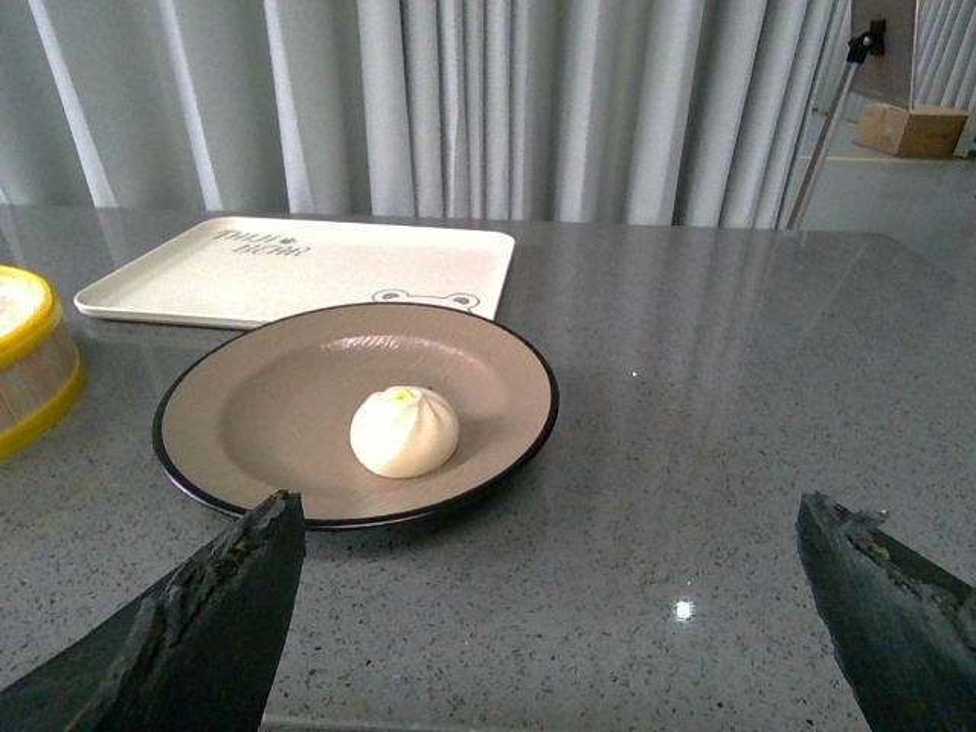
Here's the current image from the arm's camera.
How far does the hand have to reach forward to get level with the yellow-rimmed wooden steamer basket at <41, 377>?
25.3 cm
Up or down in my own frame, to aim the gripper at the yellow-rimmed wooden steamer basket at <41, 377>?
Down
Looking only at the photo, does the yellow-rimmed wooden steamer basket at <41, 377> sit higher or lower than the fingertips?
Higher
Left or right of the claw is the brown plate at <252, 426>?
Left
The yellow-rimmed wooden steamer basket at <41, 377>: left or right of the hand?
Left
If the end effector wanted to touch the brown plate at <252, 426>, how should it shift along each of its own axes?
14.8 cm to the left; 13.6 cm down; 21.8 cm forward
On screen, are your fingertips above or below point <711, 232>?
Below
